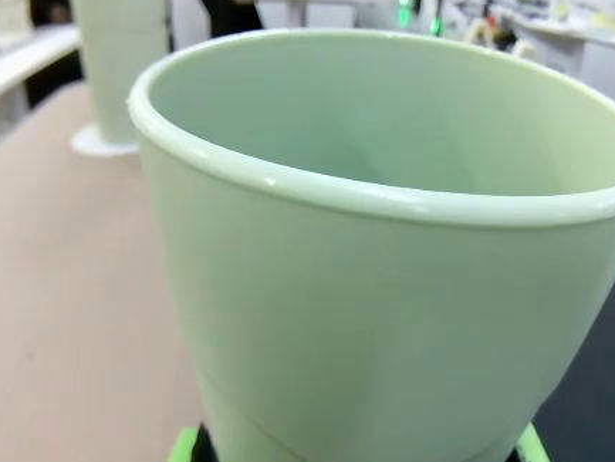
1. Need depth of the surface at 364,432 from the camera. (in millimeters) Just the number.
65
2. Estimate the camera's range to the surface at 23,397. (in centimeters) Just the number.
21.2
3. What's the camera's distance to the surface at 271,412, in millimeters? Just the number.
69
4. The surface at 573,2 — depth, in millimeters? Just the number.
1736
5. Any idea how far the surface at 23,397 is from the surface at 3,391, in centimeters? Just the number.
1.3
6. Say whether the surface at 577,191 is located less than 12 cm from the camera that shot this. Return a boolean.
True
